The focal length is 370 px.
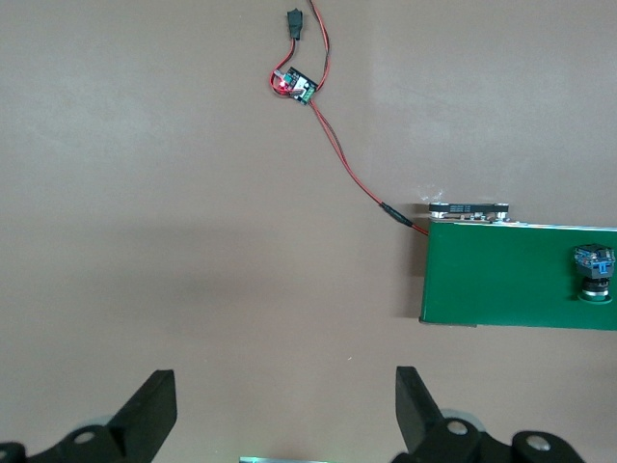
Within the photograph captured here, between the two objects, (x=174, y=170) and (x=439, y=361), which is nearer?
(x=174, y=170)

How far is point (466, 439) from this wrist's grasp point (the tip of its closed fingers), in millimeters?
83

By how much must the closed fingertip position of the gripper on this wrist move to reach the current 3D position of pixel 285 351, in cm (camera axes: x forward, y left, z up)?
(47.7, 3.4, -13.7)

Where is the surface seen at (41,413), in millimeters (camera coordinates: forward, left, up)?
(681, 496, -326)

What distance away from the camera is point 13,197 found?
604mm

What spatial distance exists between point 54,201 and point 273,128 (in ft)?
1.239

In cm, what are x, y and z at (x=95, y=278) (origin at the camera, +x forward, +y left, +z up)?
(62.7, 36.5, -7.2)

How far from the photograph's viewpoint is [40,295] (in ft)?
2.089

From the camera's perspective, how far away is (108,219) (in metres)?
0.607

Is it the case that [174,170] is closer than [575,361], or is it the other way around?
[174,170]

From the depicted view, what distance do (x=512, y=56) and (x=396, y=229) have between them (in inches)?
11.83

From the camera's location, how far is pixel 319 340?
635 millimetres

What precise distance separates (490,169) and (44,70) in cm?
69.7

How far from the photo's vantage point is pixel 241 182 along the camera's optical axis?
0.588 meters

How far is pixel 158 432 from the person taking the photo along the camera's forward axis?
0.439 ft

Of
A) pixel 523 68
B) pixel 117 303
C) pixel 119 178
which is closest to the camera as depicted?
pixel 523 68

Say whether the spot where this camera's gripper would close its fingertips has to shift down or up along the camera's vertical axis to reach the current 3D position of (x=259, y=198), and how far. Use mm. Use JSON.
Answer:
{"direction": "up", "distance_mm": 121}

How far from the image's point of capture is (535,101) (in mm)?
549

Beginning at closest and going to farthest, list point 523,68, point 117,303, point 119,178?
point 523,68
point 119,178
point 117,303

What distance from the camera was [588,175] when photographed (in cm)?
56.7

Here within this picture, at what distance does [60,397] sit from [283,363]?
0.418 meters

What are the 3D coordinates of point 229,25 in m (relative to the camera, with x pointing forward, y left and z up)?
(0.543, 0.120, 0.308)

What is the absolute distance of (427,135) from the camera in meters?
0.564

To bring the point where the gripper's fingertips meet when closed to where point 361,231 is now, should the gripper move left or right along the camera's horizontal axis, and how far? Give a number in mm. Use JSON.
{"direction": "right", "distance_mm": 89}

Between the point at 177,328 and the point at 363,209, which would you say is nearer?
the point at 363,209

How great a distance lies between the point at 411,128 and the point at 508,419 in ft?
1.739

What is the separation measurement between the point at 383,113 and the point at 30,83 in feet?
1.778
